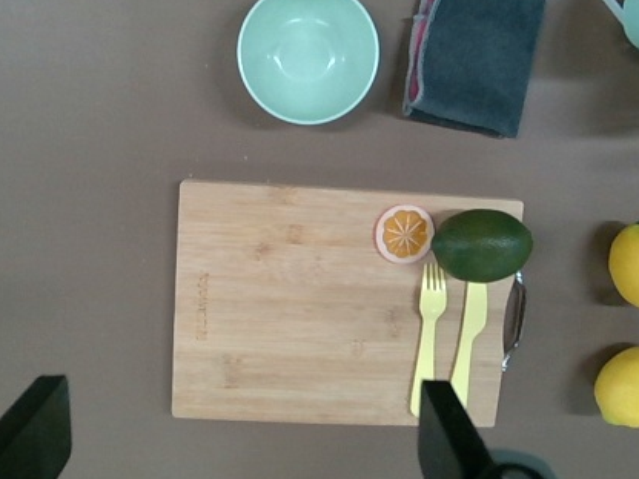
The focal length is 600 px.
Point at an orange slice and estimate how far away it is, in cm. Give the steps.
Position in the image: (403, 229)
Endpoints: (404, 204), (404, 263)
Apparent size = 263 - 204 = 59 px
True size ~ 5.7 cm
Depth = focal length * true size / apparent size = 600 * 5.7 / 59 = 58.0 cm
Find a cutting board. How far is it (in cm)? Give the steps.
Position in the image: (297, 324)
Endpoints: (338, 423), (352, 190)
Apparent size = sqrt((352 - 338)**2 + (423 - 190)**2) = 233 px
True size ~ 24.0 cm
Depth = focal length * true size / apparent size = 600 * 24.0 / 233 = 61.8 cm
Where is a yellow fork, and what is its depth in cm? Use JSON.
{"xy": [433, 281], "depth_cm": 57.3}
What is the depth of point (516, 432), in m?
0.62
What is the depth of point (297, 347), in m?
0.58
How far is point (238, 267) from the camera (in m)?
0.57
